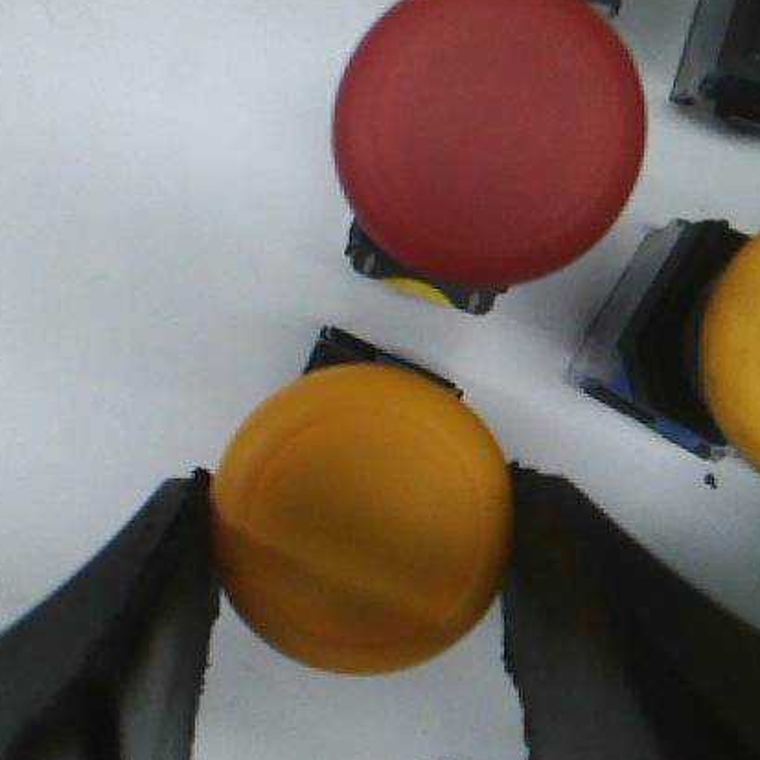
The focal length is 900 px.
1. Turned a quarter turn counterclockwise, would the red button at pixel 492,103 sit above the yellow button at pixel 361,490 in the picture?
(A) no (B) yes
B
2. To put a marker next to the yellow button at pixel 361,490 on the side farthest from the red button at pixel 492,103, should it go on the left or right of the yellow button at pixel 361,490 in the photo?
(A) left (B) right
A
